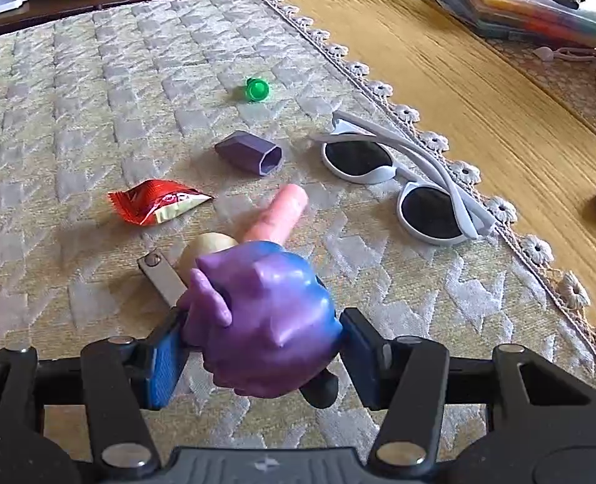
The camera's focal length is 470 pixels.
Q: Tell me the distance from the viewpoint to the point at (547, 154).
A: 0.311 m
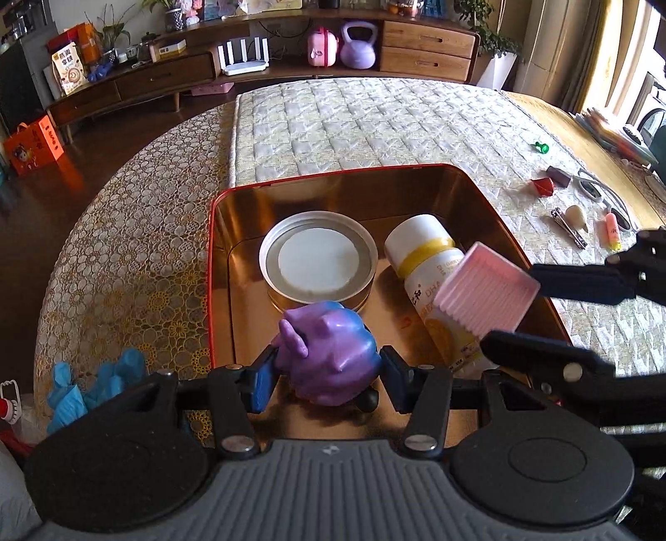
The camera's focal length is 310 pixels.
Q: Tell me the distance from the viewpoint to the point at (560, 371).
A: 0.080 m
